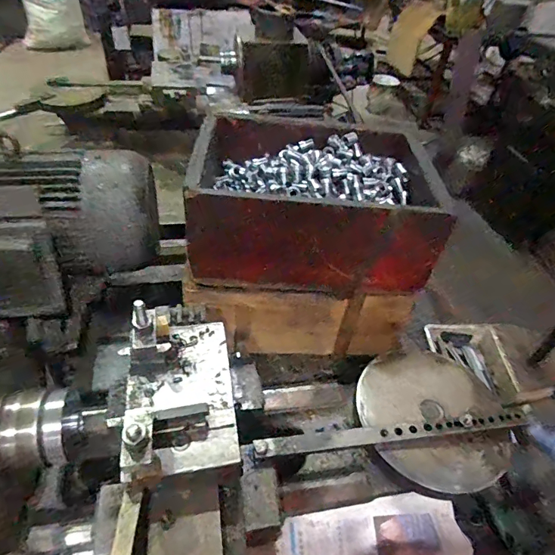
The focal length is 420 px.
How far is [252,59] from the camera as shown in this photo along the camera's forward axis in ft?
3.786

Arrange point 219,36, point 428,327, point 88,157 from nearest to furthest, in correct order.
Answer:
point 88,157, point 428,327, point 219,36

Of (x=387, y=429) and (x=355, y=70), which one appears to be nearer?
(x=387, y=429)

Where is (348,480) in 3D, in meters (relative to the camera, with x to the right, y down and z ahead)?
(0.079, 0.228, 0.473)

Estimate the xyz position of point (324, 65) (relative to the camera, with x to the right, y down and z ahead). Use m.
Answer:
(0.128, -0.582, 1.155)

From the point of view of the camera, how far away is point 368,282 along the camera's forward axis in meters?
0.612

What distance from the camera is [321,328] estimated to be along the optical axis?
0.688 m

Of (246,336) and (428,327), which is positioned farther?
(428,327)

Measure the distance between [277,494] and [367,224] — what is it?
0.337m

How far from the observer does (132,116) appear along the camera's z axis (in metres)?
1.173

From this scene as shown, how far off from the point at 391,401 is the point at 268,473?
0.590 ft

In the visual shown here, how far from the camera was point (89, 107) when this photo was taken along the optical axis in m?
1.163

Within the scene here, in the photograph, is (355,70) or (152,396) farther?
(355,70)

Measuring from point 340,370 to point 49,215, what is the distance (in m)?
0.508

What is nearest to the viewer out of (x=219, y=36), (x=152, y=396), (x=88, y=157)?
(x=152, y=396)

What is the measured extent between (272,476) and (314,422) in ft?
0.357

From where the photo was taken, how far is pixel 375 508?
551 millimetres

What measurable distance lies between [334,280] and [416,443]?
0.240m

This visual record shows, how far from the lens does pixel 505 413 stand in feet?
1.737

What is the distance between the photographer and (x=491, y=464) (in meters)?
0.494

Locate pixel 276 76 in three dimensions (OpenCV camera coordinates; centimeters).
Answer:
(-0.3, -55.1, 115.6)

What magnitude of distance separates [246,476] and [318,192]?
38.7 centimetres

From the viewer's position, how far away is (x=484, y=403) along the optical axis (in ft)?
1.761
